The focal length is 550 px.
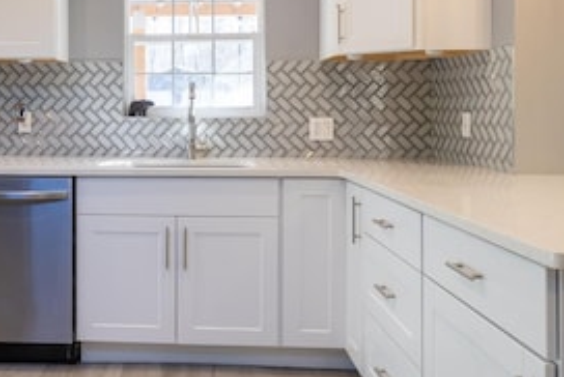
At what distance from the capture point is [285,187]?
8.49 feet

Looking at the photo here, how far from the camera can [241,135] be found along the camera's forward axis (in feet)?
10.2

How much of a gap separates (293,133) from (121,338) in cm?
141

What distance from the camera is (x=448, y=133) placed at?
9.91ft

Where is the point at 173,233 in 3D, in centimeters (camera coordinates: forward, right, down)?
(253, -51, 20)

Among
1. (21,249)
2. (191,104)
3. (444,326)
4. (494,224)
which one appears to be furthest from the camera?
(191,104)

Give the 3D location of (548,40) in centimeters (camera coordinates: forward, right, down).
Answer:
(243, 102, -61)

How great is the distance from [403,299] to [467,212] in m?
0.52

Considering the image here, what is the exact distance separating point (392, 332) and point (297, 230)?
66cm

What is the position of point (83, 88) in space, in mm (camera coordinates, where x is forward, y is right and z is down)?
(2918, -1123, -565)

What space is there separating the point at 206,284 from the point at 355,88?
1.37 metres

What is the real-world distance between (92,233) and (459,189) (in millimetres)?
1521

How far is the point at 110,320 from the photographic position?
2.54 metres

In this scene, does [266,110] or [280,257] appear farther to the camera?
[266,110]

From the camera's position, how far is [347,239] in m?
2.61

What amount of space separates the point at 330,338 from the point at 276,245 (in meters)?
0.47

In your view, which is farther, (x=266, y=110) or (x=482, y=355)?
(x=266, y=110)

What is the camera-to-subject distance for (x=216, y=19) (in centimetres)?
308

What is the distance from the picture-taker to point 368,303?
2377 mm

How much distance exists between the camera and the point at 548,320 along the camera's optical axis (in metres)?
1.23

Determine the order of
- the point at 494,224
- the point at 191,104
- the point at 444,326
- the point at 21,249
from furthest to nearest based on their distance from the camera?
the point at 191,104, the point at 21,249, the point at 444,326, the point at 494,224

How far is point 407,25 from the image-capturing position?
8.27 ft
